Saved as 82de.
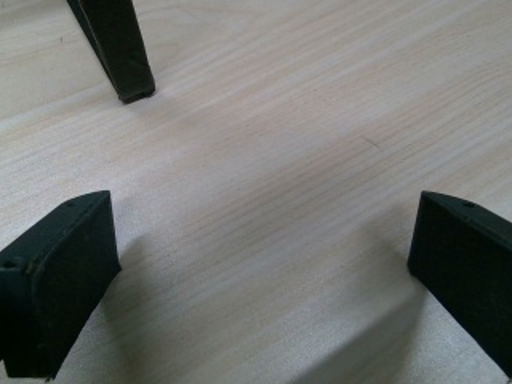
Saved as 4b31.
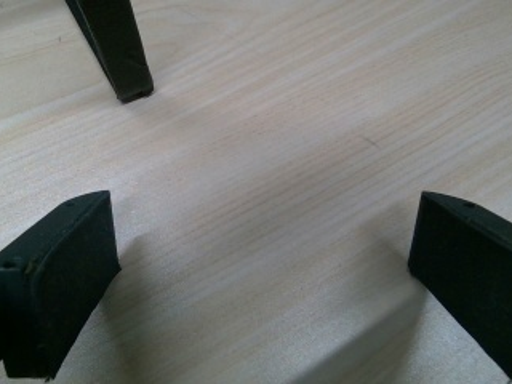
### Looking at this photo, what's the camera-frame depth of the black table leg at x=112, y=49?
Around 11.1 cm

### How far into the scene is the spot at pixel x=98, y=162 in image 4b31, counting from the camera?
Around 12.0 cm

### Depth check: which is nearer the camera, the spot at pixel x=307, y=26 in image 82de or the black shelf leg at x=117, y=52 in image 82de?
The black shelf leg at x=117, y=52 in image 82de

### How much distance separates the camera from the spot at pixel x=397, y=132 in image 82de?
Around 13.7 cm

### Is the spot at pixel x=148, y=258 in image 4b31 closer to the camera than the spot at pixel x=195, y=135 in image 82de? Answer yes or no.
Yes

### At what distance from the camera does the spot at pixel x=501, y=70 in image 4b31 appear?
Around 15.6 cm

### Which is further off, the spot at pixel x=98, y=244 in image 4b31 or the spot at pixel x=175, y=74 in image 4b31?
The spot at pixel x=175, y=74 in image 4b31

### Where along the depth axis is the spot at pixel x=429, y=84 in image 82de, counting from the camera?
Around 15.0 cm

